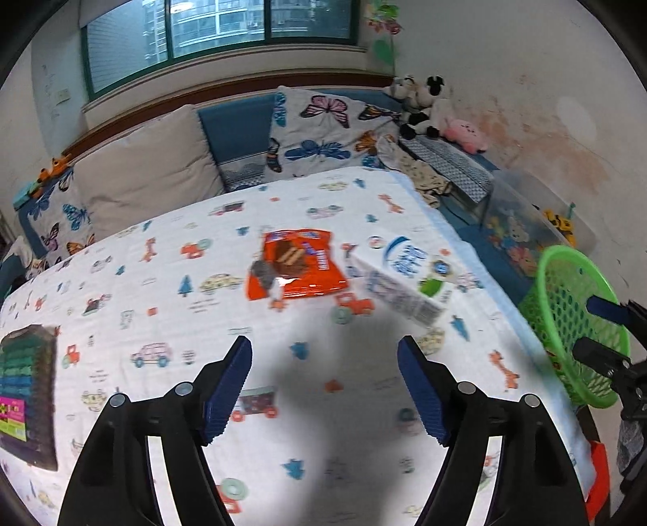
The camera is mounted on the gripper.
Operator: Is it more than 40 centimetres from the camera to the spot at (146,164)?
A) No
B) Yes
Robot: B
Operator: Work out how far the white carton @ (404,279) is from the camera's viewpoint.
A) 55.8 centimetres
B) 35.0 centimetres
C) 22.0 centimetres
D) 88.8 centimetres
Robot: C
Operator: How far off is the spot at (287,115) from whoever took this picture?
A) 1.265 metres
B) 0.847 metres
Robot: B
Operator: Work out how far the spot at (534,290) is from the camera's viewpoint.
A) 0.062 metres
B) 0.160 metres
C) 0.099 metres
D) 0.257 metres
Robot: D
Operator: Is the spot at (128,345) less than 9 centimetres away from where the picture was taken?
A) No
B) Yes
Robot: A
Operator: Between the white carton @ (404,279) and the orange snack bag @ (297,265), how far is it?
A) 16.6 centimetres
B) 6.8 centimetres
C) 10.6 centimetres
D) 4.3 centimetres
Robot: C
